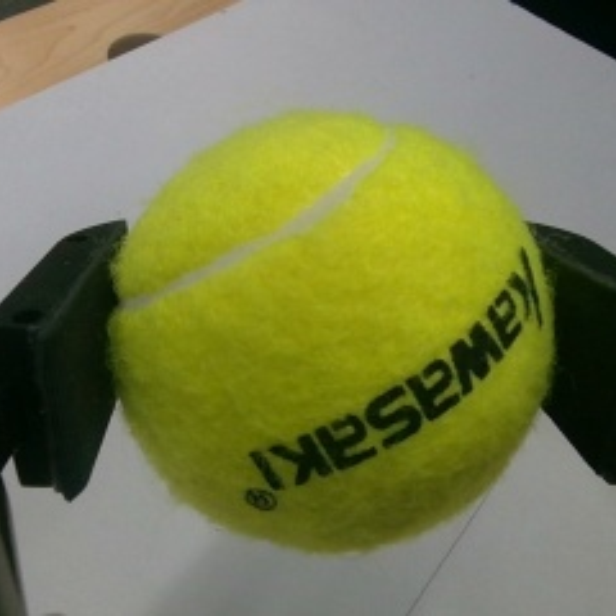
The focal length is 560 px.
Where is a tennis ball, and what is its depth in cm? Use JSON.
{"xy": [332, 332], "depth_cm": 7.3}
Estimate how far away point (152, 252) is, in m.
0.086
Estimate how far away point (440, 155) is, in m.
0.084
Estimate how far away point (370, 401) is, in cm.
7.4
